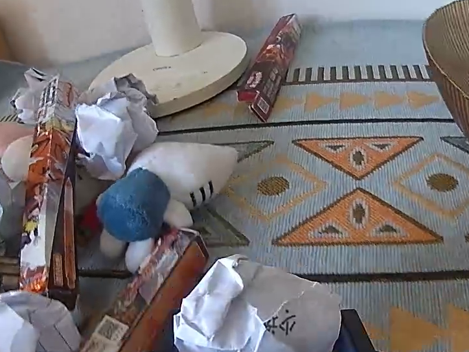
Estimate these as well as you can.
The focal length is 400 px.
Measure longest side of the plush dumpling toy at pixel 171,178.
81 mm
From the camera, how far is the plush dumpling toy at pixel 171,178?
200 mm
